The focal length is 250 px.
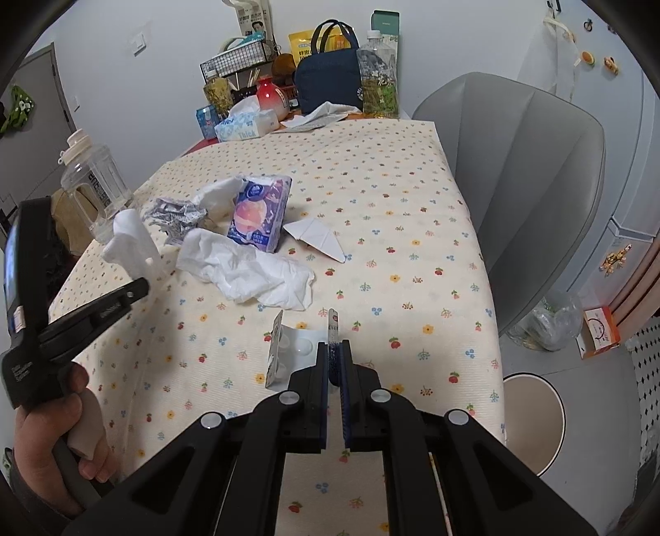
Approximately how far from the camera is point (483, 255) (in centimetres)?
51.0

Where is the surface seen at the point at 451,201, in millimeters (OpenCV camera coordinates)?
(139, -94, 256)

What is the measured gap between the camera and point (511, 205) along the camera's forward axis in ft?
1.30

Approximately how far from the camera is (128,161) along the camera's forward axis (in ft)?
3.23

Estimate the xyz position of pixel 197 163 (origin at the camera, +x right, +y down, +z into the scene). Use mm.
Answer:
(-303, -275, 478)

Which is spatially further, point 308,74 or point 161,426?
point 308,74

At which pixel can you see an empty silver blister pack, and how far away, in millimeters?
(288, 351), 153 millimeters

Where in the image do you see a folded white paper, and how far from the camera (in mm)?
(319, 239), 216 mm

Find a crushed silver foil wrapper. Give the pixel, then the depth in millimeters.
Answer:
(177, 218), 213 millimeters

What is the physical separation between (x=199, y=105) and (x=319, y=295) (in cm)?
112.3

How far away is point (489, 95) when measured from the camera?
0.35 metres

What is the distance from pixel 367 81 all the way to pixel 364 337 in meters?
0.55

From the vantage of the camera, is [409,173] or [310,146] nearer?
[409,173]

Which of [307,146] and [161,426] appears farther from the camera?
[307,146]

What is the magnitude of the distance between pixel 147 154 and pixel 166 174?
834 mm

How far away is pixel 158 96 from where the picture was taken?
2.367ft

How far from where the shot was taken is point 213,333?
0.19m

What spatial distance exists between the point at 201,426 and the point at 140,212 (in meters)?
0.49

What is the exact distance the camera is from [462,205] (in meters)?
0.26

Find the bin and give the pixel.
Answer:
(532, 424)

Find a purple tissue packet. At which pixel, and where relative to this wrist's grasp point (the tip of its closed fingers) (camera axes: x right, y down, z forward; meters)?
(259, 215), offset (-0.064, -0.097, 0.088)

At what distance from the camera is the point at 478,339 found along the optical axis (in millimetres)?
153
